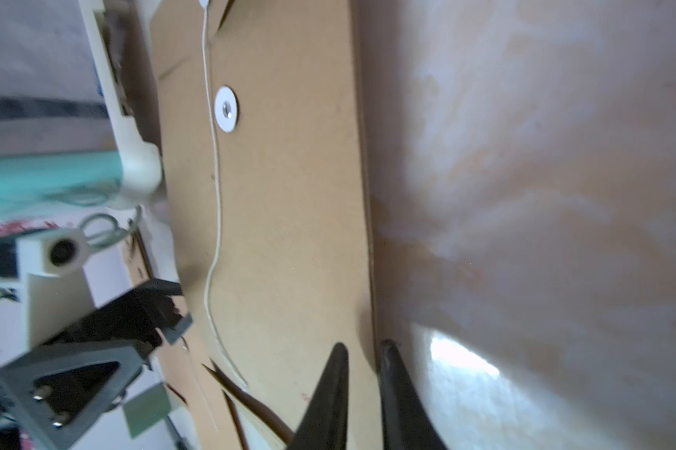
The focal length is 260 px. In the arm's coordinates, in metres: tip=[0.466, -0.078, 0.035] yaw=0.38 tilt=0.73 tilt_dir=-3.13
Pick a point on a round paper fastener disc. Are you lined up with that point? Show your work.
Round paper fastener disc: pixel (226, 105)
Spot straight below the gripper: (390, 331)
Gap right in the image ≈ -0.107 m
Gap up in the image ≈ 0.089 m
Image right, in the arm's axes = (cos(yaw), sin(yaw)) = (cos(0.38), sin(0.38)) = (0.929, 0.371)
Image up, in the arm's axes = (-sin(yaw), cos(yaw)) = (-0.371, 0.929)
Move = gap right * image right + gap up * image up = -0.107 * (0.929, 0.371) + 0.089 * (-0.371, 0.929) = (-0.132, 0.043) m
Goal = tip + move = (0.466, -0.078) + (-0.132, 0.043) = (0.334, -0.035) m
Distance to move = sqrt((-0.132)^2 + 0.043^2) = 0.139 m
Lined up (within 0.02 m)? 0.139 >= 0.02, so no
